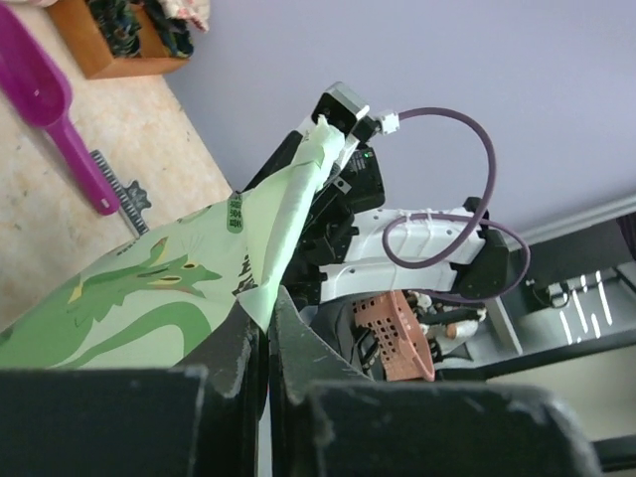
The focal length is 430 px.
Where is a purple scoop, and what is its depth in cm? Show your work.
Location: (31, 79)
Opposite edges: (26, 121), (71, 89)
Size in pixels = √((71 − 26)² + (121 − 89)²) = 55 px
Actual size ≈ 5.8 cm
Distance from the camera = focal length × actual size ÷ size in pixels = 430 × 5.8 ÷ 55 = 45.3 cm
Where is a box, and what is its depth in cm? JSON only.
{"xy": [98, 60], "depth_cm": 54.9}
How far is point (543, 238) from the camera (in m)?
0.872
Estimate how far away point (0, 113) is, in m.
0.418
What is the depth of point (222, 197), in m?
0.803
